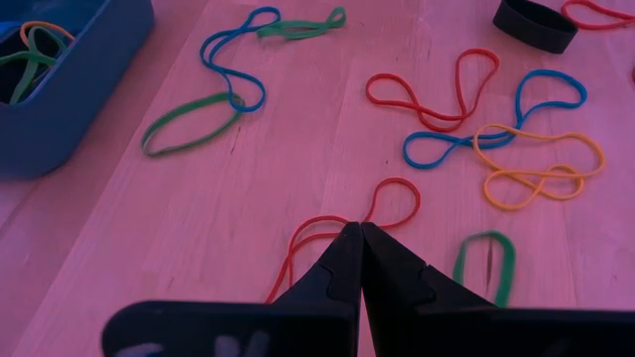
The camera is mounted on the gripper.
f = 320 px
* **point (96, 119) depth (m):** 0.235
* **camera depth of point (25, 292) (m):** 0.179
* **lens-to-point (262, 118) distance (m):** 0.229
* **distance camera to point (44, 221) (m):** 0.198
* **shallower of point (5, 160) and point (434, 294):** point (434, 294)
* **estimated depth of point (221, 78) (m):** 0.249
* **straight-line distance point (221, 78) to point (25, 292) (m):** 0.182
